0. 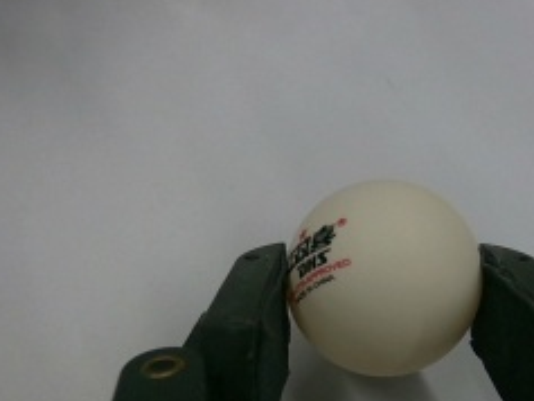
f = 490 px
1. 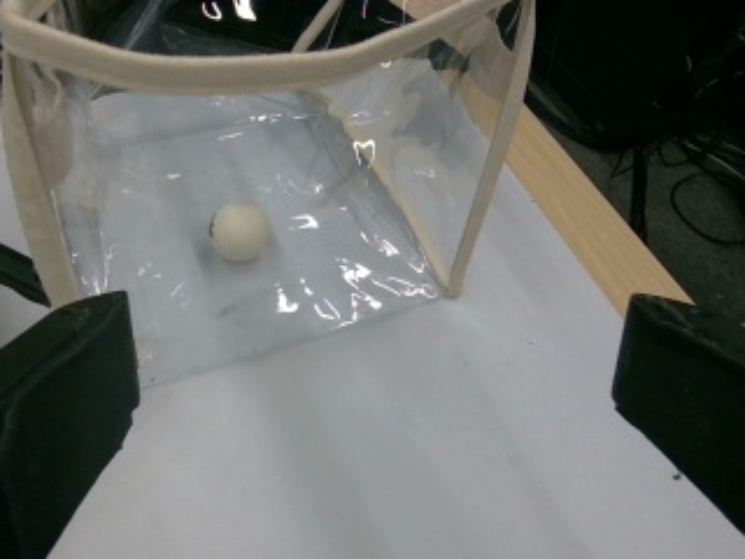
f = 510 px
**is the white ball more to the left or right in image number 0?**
Right.

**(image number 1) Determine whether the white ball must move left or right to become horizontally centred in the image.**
Right.

